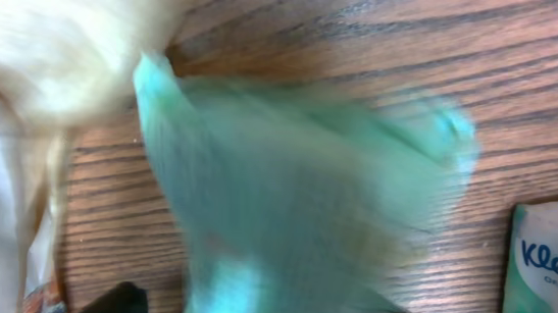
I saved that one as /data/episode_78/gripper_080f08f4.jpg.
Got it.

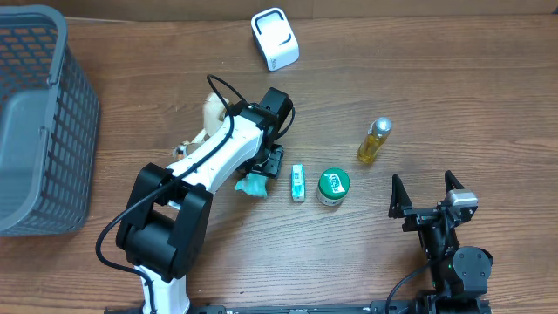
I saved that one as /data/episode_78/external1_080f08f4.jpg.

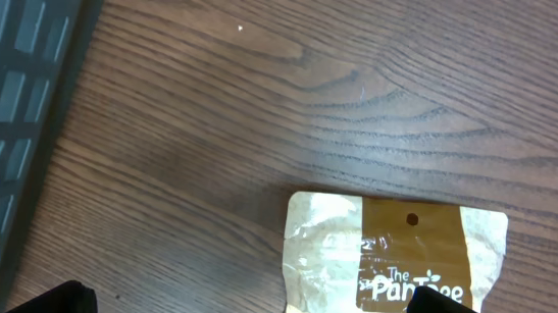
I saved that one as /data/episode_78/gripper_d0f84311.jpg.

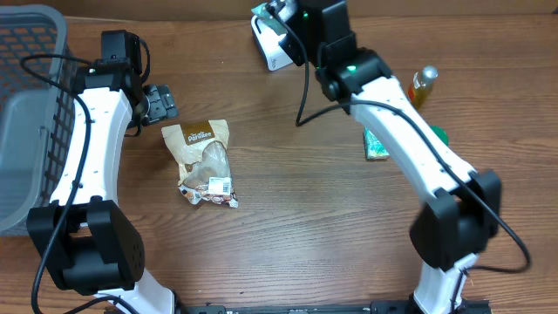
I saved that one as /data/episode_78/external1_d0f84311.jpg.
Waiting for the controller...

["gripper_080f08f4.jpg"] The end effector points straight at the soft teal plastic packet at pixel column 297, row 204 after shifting two centimetres to the right and two centimetres up.
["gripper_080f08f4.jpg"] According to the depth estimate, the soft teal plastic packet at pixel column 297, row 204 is eleven centimetres from the camera.
